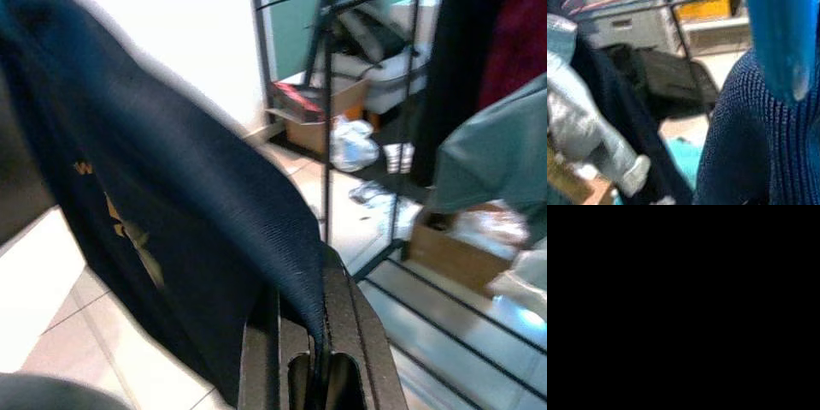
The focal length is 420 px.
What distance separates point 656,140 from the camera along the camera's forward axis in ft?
2.20

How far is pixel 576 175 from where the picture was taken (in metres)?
0.59

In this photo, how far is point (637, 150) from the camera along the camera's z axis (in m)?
0.66

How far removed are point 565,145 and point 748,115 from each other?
1.777 ft

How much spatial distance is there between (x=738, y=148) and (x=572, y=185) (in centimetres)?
52.7

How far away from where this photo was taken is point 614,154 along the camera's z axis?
0.55m

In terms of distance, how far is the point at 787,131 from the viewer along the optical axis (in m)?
0.07

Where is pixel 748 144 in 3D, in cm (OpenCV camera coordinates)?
(1.3, 0.8, 8.5)

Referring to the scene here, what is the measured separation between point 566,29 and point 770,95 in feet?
1.86

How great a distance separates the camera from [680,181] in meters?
0.69

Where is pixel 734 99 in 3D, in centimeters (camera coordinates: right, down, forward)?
(1.0, -0.1, 8.1)

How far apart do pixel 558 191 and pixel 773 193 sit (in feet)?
1.75

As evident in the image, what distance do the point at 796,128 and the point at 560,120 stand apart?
21.13 inches

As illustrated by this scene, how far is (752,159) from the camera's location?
8.8 centimetres

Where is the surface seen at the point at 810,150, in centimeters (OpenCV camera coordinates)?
(2.2, 0.8, 7.1)

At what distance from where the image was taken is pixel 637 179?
57.7cm

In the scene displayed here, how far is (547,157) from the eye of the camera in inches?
21.78

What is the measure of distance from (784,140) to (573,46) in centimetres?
56.5
